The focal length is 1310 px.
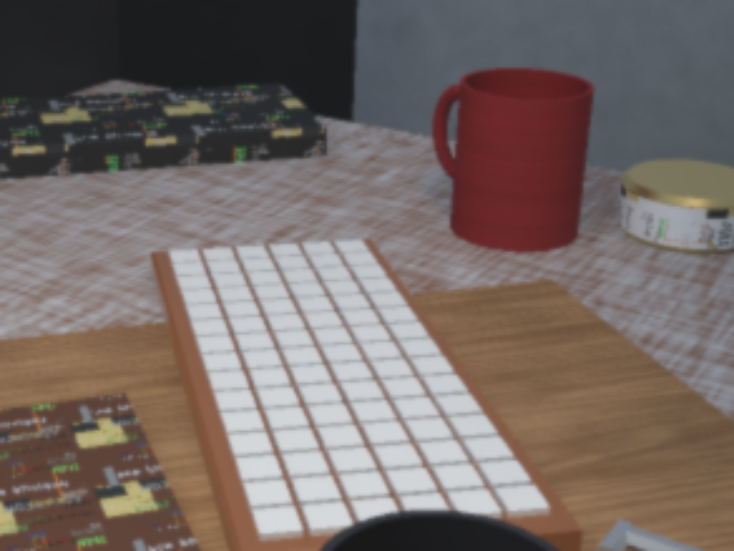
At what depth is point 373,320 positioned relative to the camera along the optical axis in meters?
0.650

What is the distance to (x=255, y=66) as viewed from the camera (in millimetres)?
1936

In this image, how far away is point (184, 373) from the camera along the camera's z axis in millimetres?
598

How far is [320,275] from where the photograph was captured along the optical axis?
2.300 ft

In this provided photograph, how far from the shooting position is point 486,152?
0.782m
